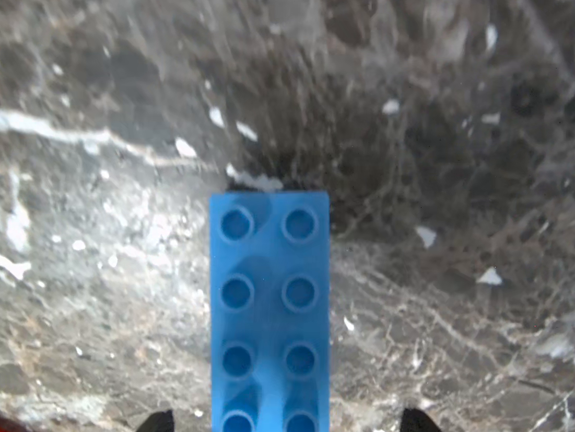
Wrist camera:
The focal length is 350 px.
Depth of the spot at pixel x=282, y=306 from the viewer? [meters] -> about 0.089 m
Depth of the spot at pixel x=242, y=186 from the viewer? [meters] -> about 0.110 m
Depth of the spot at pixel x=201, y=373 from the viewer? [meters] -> about 0.136 m
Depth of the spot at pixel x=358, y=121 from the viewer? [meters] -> about 0.103 m
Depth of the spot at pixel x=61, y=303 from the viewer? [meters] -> about 0.124 m
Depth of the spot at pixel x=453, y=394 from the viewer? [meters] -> about 0.140 m
